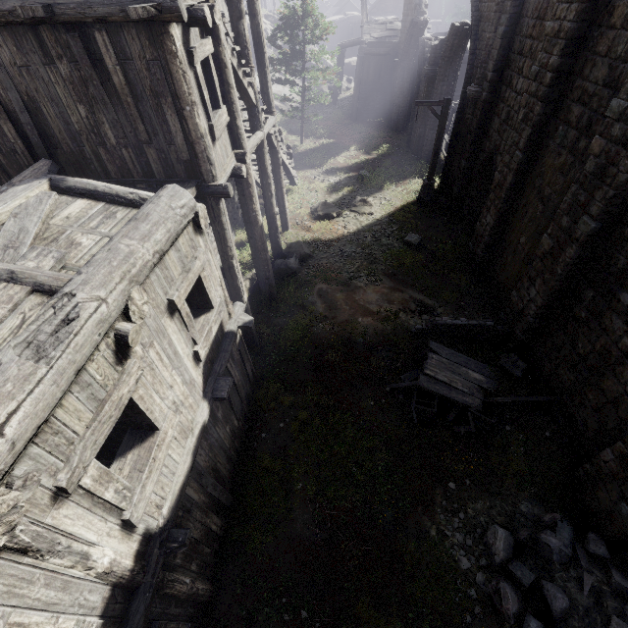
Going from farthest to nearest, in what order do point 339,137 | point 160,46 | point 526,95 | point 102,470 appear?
point 339,137 → point 526,95 → point 160,46 → point 102,470

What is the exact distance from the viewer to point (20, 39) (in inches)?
211

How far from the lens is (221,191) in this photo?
682 cm

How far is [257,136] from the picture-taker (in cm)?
967

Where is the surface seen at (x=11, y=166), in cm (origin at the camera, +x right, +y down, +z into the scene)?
(-657, -320, 681)

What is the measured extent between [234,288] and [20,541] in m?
6.53

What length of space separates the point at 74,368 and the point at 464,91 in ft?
61.9

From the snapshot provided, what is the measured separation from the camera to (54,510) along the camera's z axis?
8.87ft

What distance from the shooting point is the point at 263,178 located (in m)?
11.1

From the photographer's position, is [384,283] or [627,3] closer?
[627,3]

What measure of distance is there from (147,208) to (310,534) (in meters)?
6.61

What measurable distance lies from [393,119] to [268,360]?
2494 cm

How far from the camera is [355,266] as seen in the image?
1337cm

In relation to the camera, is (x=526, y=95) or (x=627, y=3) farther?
(x=526, y=95)

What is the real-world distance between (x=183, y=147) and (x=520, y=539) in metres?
10.6

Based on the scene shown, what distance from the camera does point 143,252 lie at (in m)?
3.78

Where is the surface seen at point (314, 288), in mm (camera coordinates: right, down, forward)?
(19, -954, 11977)

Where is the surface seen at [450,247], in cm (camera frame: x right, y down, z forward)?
(598, -289, 1371)

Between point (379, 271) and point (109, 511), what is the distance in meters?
11.7

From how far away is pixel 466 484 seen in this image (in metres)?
7.31

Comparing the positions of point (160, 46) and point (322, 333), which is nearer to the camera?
point (160, 46)

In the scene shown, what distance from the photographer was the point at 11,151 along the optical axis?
21.7 feet

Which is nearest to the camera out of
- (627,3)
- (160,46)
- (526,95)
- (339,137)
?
(160,46)
